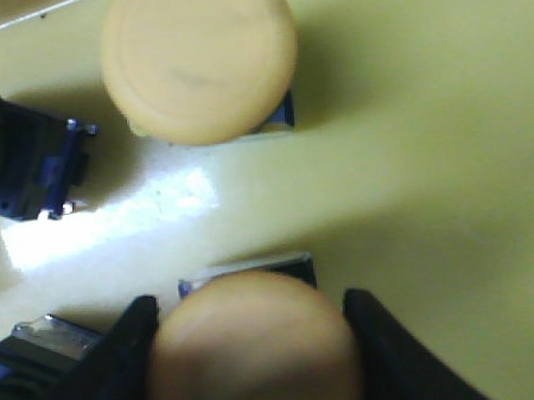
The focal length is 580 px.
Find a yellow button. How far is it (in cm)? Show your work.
Location: (201, 39)
Edge pixels: (102, 46), (296, 46)
Span in pixels = 296 - 102 = 194 px
Actual span ≈ 3.8 cm
Depth = focal length · actual span / span in pixels = 580 · 3.8 / 194 = 11.4 cm
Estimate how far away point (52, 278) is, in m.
0.188
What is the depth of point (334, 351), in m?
0.096
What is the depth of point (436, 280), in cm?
18.0
